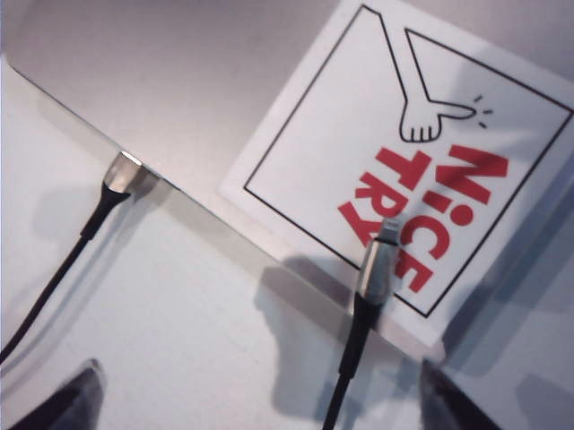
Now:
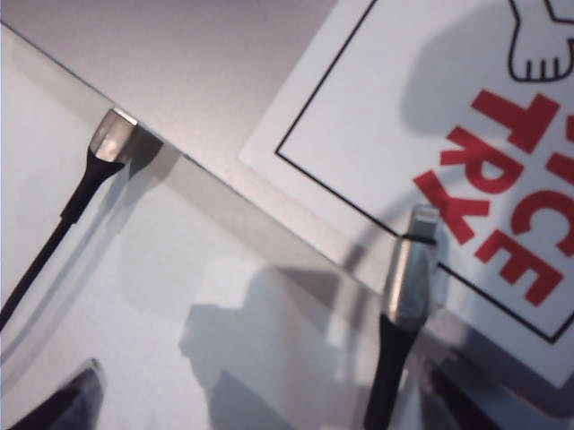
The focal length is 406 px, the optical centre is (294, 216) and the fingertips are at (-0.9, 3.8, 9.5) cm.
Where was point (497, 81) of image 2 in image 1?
[392, 141]
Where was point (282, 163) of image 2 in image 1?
[249, 195]
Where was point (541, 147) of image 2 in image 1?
[419, 186]
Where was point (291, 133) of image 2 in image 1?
[255, 174]
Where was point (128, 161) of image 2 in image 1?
[133, 191]
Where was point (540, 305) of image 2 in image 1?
[418, 292]
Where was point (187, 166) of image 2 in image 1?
[179, 196]
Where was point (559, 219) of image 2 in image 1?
[430, 235]
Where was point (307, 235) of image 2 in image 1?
[266, 247]
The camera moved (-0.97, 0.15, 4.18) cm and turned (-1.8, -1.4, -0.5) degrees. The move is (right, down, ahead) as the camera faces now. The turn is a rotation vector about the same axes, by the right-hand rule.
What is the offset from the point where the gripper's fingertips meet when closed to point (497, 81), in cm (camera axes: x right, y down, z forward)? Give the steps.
In image 1: (392, 141)
Lens distortion: small
With the camera's turn undone = (392, 141) rotated by (1.8, 1.4, 0.5) degrees = (404, 128)
Shift in x = 404 - 497 = -93 px
Pixels from centre = 404 - 294 = 110 px
Depth = (focal length * move right - pixels from centre * move ahead) / shift = (406 * (-0.97) - 110 * 4.18) / (-93) = (-393.82 - 459.8) / (-93) = -853.62 / (-93) = 9.2 cm
Right of the camera = (x - centre x) * depth / focal length = (497 - 294) * 9.2 / 406 = 4.6 cm
Down from the camera = (y - centre y) * depth / focal length = (81 - 216) * 9.2 / 406 = -3.1 cm
Offset = (right, down, depth) - fingertips = (4.6, -3.1, 9.2) - (-0.9, 3.8, 9.5) = (5.5, -6.9, -0.3) cm
Would the fingertips close on that exact spot? no
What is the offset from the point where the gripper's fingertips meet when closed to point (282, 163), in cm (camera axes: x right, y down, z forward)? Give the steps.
In image 1: (249, 195)
Lens distortion: small
With the camera's turn undone = (249, 195) rotated by (1.8, 1.4, 0.5) degrees = (259, 182)
Shift in x = 259 - 282 = -23 px
Pixels from centre = 259 - 294 = -35 px
Depth = (focal length * move right - pixels from centre * move ahead) / shift = (406 * (-0.97) - (-35) * 4.18) / (-23) = (-393.82 - (-146.3)) / (-23) = -247.52 / (-23) = 10.8 cm
Right of the camera = (x - centre x) * depth / focal length = (282 - 294) * 10.8 / 406 = -0.3 cm
Down from the camera = (y - centre y) * depth / focal length = (163 - 216) * 10.8 / 406 = -1.4 cm
Offset = (right, down, depth) - fingertips = (-0.3, -1.4, 10.8) - (-0.9, 3.8, 9.5) = (0.6, -5.2, 1.3) cm
Would the fingertips close on that exact spot? no
